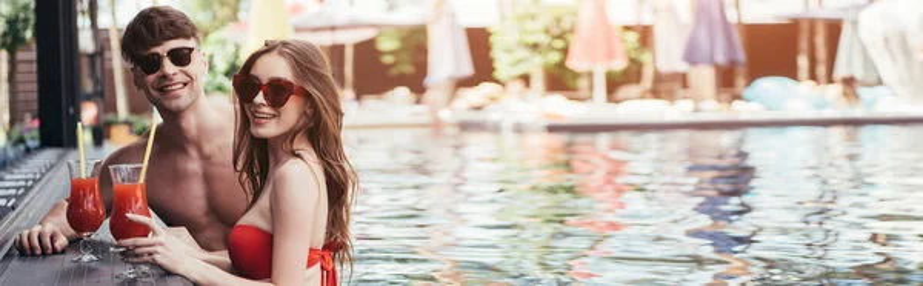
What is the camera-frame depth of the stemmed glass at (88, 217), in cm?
316.0
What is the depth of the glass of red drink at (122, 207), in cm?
290.2
